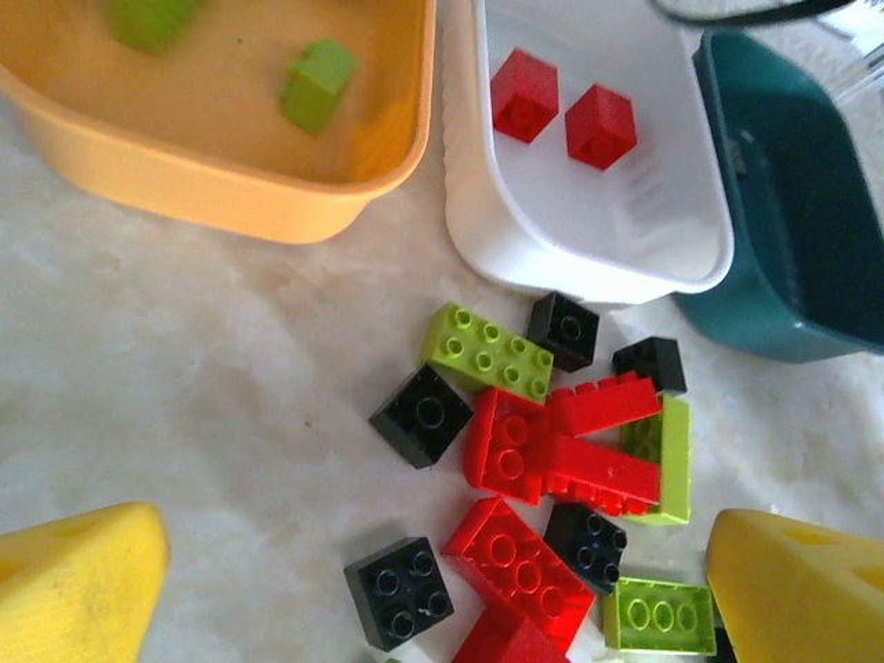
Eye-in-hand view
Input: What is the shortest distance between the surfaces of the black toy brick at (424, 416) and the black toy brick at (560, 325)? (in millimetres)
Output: 59 millimeters
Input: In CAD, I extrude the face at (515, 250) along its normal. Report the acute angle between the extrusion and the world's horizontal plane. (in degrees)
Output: 13°
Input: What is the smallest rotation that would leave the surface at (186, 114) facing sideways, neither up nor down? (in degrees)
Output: 89°
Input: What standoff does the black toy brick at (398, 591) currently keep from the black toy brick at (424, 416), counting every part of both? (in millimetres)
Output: 28 millimeters
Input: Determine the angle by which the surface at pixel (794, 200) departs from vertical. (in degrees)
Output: 8°
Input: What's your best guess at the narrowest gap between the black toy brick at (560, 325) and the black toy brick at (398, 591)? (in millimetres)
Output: 113 millimeters
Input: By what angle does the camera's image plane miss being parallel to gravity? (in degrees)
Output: 56°
